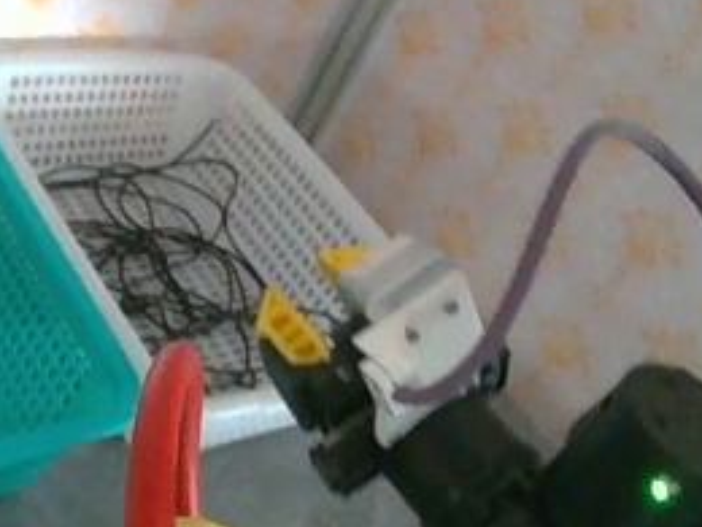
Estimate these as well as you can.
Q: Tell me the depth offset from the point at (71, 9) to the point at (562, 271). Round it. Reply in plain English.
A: Just about 13 centimetres.
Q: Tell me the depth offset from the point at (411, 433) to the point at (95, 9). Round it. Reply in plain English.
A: Just about 37 centimetres.
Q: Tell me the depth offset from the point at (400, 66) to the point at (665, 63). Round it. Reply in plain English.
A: Just about -17 centimetres.
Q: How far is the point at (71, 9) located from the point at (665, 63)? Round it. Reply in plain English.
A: 46 centimetres
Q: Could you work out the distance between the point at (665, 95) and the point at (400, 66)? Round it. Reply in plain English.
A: Somewhere around 26 centimetres.
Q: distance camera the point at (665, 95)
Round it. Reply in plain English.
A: Its depth is about 86 centimetres.
